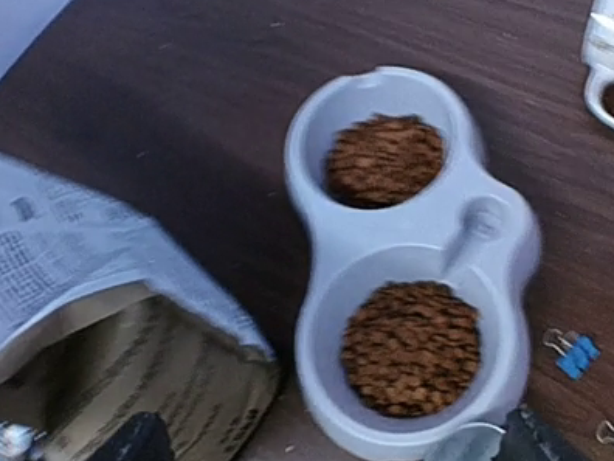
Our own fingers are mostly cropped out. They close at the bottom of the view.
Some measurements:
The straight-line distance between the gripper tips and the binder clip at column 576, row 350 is 285 millimetres.
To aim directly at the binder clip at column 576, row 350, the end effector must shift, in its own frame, down.
